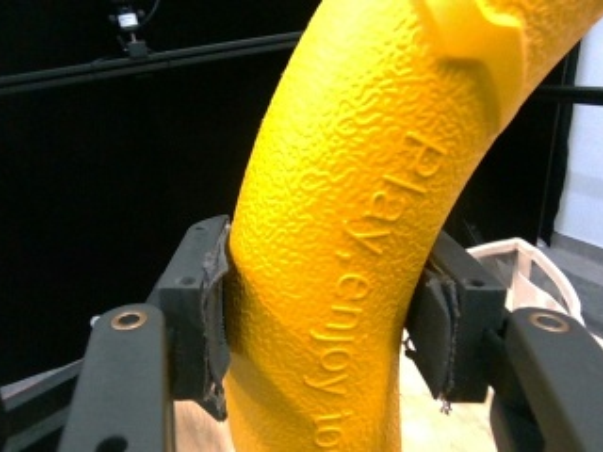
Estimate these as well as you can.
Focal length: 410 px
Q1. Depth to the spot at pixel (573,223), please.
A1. 1760 millimeters

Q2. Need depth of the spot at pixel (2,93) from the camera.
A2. 893 millimeters

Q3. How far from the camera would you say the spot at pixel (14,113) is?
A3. 952 millimeters

